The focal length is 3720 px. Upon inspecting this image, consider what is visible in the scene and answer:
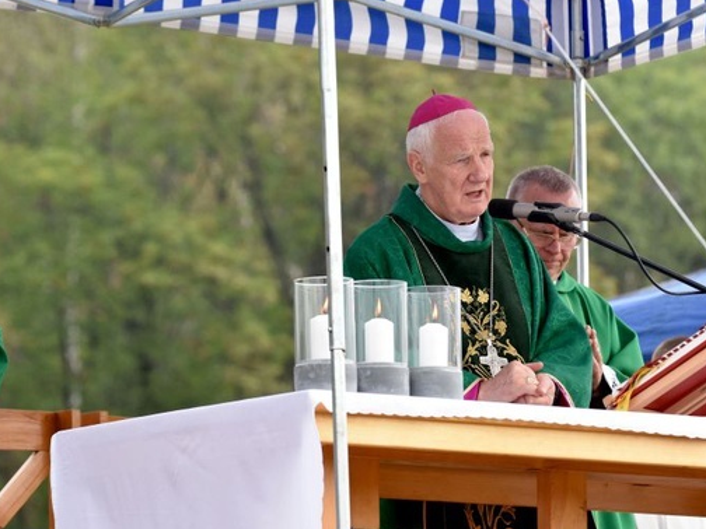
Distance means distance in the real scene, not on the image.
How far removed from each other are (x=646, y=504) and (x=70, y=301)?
4346 cm

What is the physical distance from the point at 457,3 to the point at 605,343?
2.04m

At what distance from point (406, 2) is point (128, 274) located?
3795 centimetres

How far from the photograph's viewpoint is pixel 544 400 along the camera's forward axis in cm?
812

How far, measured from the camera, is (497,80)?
5530cm

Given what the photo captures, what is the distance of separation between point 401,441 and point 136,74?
160ft

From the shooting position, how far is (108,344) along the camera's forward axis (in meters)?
52.1

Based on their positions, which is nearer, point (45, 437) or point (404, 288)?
point (404, 288)

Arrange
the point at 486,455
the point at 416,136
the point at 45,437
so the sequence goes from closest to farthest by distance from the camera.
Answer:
1. the point at 486,455
2. the point at 416,136
3. the point at 45,437

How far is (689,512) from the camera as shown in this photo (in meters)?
9.15

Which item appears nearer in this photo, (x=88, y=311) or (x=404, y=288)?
(x=404, y=288)

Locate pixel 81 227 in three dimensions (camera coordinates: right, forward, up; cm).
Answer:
(-382, 5242, 52)

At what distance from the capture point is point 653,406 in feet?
28.4

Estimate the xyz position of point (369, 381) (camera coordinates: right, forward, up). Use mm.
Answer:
(33, 7592, -239)

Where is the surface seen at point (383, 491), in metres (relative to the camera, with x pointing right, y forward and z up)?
(0.07, 8.25, -0.50)

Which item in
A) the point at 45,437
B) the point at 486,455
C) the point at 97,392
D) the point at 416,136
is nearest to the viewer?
the point at 486,455

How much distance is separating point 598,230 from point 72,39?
11985 mm

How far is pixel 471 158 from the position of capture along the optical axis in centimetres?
990

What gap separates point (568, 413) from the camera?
7.32 meters

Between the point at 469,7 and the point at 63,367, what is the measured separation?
38175 millimetres

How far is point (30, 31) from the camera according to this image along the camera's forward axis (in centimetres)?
5686

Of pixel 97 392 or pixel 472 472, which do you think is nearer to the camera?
pixel 472 472

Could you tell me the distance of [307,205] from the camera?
55.2 metres
